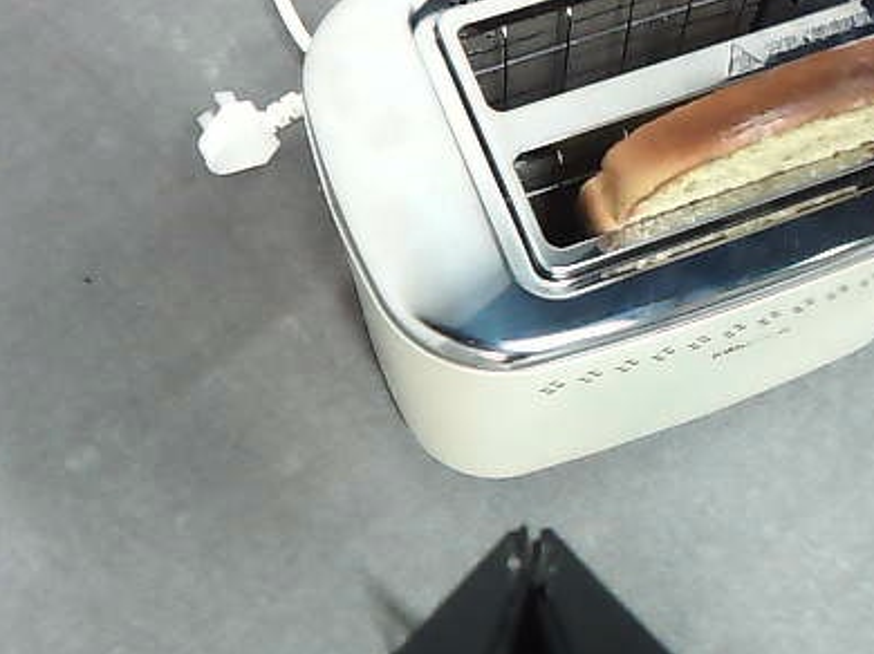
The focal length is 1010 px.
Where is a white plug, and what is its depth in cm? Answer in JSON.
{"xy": [236, 142], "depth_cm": 51.7}
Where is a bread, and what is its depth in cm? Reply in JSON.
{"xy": [843, 99], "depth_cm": 29.1}
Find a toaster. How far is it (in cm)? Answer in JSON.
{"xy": [471, 153], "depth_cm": 32.2}
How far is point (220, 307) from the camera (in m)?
0.503
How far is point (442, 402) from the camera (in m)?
0.373
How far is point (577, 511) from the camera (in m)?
0.477
